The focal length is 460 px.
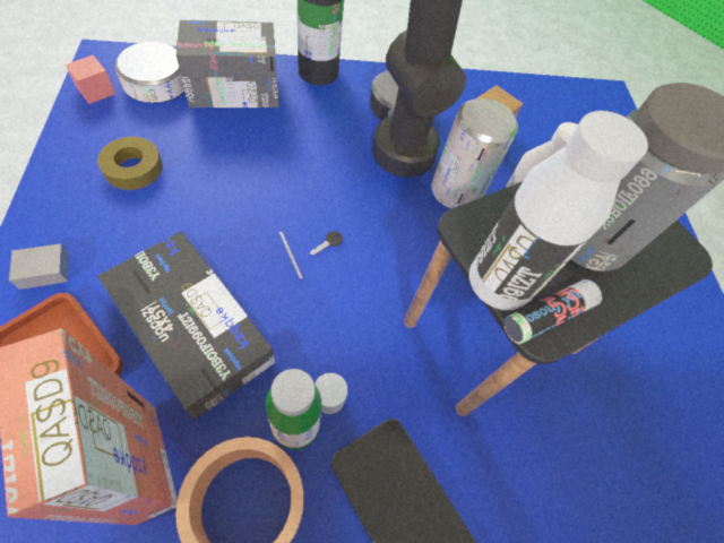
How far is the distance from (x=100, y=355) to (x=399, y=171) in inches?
15.27

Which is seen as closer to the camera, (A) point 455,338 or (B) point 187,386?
(B) point 187,386

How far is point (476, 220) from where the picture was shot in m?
0.338

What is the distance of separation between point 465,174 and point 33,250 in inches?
18.10

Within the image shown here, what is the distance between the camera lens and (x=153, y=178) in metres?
0.544

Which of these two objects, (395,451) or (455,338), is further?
(455,338)

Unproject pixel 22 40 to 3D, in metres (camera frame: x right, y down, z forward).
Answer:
(-1.331, -0.906, 1.807)

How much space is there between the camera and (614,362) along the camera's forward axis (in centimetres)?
49.6

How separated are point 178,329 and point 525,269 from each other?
0.309 m

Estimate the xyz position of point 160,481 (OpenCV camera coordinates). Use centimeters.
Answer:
(-15.5, 16.1, 35.5)

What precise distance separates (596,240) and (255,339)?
291 millimetres

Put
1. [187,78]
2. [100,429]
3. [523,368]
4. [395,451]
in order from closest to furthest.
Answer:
[100,429]
[523,368]
[395,451]
[187,78]

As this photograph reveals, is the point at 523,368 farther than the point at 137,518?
No

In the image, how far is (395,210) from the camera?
56.5 cm

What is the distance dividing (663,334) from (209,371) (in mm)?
487

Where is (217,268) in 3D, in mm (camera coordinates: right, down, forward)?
(-156, -3, 500)

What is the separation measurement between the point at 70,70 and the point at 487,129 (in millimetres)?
512

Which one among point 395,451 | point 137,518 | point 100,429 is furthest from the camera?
point 395,451

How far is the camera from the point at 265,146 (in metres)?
0.594

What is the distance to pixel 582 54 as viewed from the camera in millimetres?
2167

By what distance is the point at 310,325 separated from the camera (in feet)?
1.573

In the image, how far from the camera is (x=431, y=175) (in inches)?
23.64

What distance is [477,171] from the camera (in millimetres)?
510
